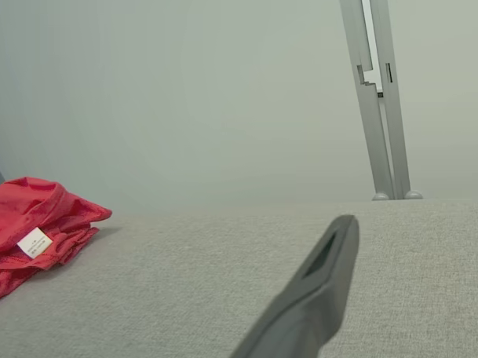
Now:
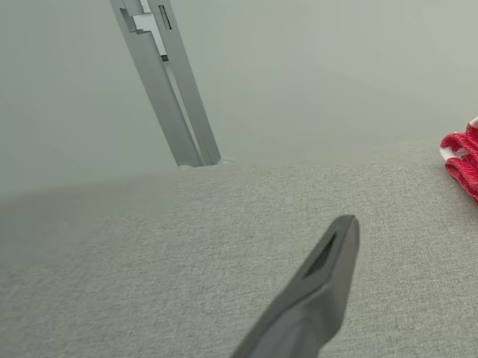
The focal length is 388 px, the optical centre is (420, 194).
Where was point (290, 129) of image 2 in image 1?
[472, 169]
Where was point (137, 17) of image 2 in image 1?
[367, 72]
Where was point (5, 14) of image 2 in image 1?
[274, 68]
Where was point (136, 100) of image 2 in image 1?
[354, 138]
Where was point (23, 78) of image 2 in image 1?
[278, 116]
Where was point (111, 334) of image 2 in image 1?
[394, 333]
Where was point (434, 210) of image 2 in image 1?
out of view
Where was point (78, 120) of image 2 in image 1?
[310, 150]
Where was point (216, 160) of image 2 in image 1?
[406, 192]
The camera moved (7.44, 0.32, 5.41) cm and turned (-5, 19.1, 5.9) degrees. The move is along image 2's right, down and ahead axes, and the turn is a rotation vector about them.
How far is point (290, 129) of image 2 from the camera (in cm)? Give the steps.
Same point in image 1: (472, 169)
Lens distortion: small
Without the rotation = (472, 169) rotated by (5, -19.1, -5.9) degrees = (337, 135)
Shift in x = 337 - 290 = 47 px
Pixels from centre = 337 - 420 = -83 px
Depth = (focal length × move right - pixels from centre × move ahead) / shift = (388 × 7.44 - (-83) × 5.41) / 47 = (2886.72 - (-449.03)) / 47 = 3335.75 / 47 = 71.0 cm
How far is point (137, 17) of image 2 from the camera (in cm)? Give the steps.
Same point in image 1: (367, 72)
Lens distortion: too large to triangulate
Depth ≈ 57.1 cm
